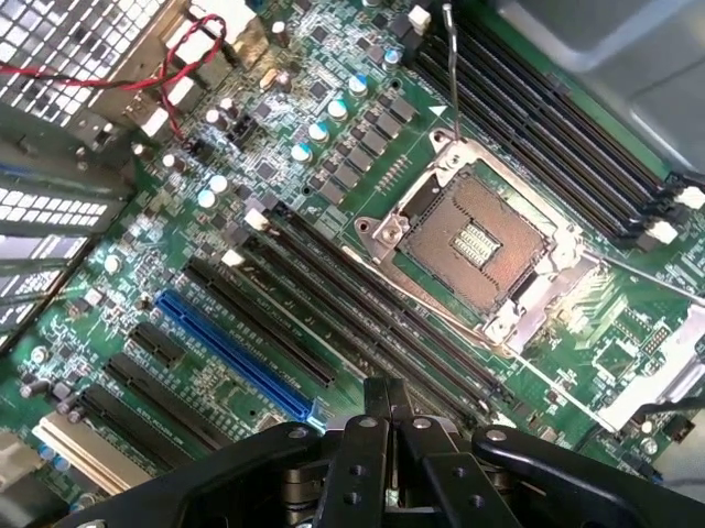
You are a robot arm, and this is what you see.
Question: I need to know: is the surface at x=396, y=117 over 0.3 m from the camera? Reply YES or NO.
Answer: NO

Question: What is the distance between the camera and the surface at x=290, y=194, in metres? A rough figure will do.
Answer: Estimated at 0.21 m.

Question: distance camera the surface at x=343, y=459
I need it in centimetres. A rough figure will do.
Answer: The depth is 9 cm.

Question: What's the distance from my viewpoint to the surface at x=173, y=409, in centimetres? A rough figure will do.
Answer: Roughly 21 cm.

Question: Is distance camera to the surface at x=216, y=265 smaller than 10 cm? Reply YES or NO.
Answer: NO

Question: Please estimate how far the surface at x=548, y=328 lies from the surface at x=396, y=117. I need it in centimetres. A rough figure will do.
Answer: roughly 13 cm

